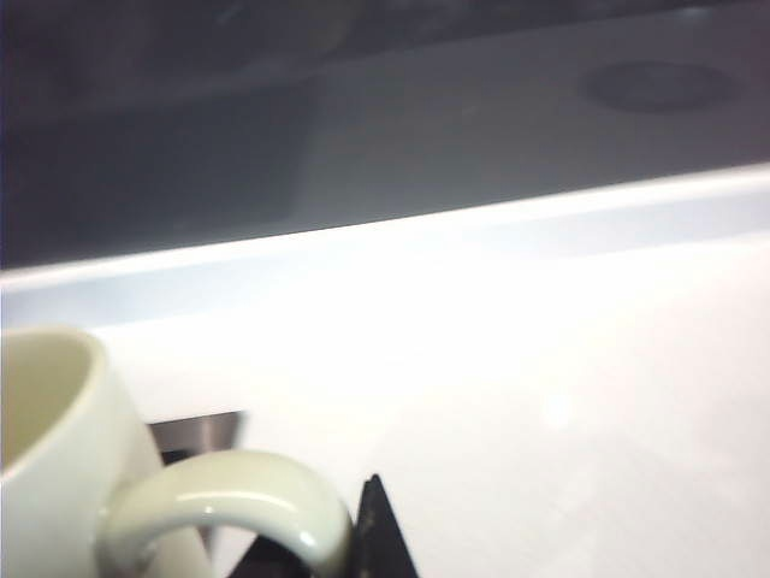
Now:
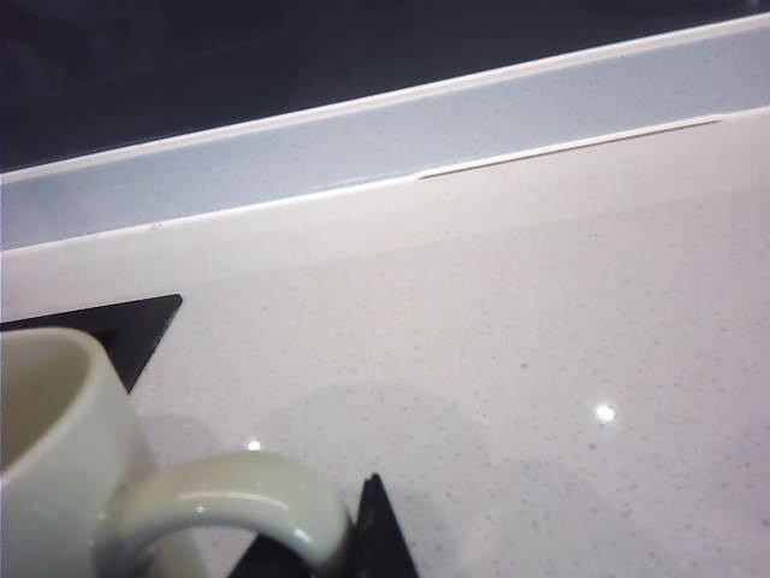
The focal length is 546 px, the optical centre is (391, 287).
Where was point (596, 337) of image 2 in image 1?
[648, 496]
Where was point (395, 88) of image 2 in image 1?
[448, 210]
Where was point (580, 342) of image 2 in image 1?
[635, 500]
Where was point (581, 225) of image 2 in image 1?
[620, 365]
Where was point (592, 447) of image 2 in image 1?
out of view
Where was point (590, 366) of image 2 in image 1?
[646, 526]
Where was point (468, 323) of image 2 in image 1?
[538, 469]
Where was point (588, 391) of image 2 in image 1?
[648, 552]
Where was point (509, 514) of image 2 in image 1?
out of view
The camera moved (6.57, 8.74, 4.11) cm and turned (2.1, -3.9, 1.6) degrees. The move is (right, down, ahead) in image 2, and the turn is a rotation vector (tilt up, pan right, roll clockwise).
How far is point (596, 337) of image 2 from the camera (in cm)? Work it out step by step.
Match in image 1: (648, 496)
Lens distortion: small
Corrected for the turn = (648, 496) rotated by (-2.1, 3.9, -1.6) degrees = (706, 519)
Disparity in y = 519 − 337 = 182 px
Pixels from centre = 519 − 287 = 232 px
Depth = (focal length × move down − pixels from centre × move ahead) / disparity = (546 × 8.74 − 232 × 4.11) / 182 = (4772.04 − 953.52) / 182 = 3818.52 / 182 = 21.0 cm
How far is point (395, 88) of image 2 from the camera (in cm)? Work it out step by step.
Match in image 1: (448, 210)
Lens distortion: small
Corrected for the turn = (448, 210) rotated by (-2.1, 3.9, -1.6) degrees = (484, 228)
Disparity in y = 228 − 88 = 140 px
Pixels from centre = 228 − 287 = -59 px
Depth = (focal length × move down − pixels from centre × move ahead) / disparity = (546 × 8.74 − (-59) × 4.11) / 140 = (4772.04 − (-242.49)) / 140 = 5014.53 / 140 = 35.8 cm
